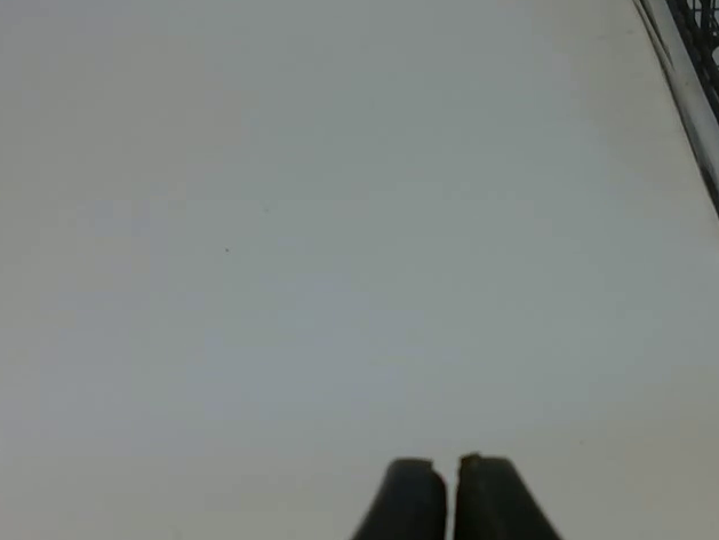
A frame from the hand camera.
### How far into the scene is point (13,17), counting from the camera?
Along the camera's viewing axis, point (13,17) is 61.5 cm out.

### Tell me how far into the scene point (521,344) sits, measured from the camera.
The picture puts point (521,344) at a depth of 35.1 cm.

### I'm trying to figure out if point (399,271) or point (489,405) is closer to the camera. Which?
Of point (399,271) and point (489,405), nearest the camera position is point (489,405).

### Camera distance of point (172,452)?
Measured from the camera, point (172,452) is 34.4 cm away.

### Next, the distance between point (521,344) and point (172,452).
distance from point (521,344) to point (172,452) is roughly 12.2 cm

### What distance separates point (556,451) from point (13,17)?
The Euclidean distance from point (556,451) to point (13,17) measures 44.6 cm.

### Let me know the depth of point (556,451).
The estimated depth of point (556,451) from the camera is 31.4 cm.

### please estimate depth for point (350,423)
Point (350,423) lies at roughly 33.8 cm from the camera.

